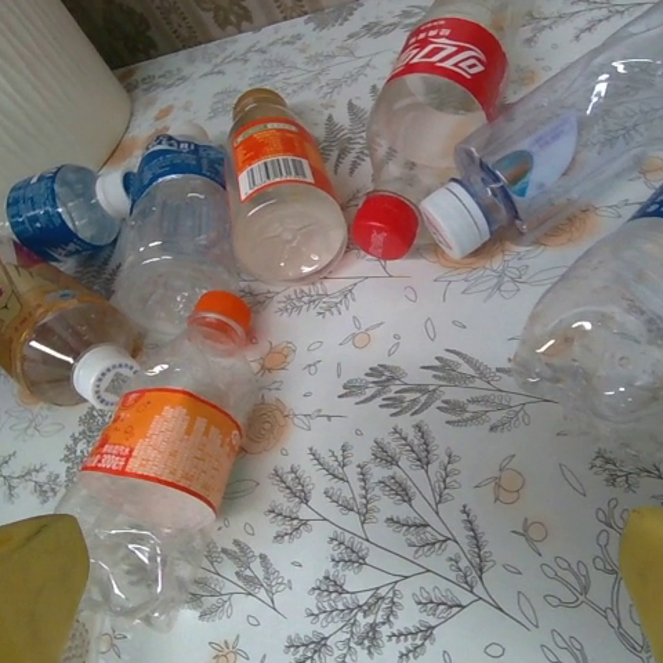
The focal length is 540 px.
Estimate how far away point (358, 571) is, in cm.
20.9
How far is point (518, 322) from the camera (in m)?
0.239
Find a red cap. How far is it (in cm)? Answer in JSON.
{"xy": [387, 220], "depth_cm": 24.5}
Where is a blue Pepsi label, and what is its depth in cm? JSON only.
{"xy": [36, 221], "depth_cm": 36.9}
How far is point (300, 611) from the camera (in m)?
0.209
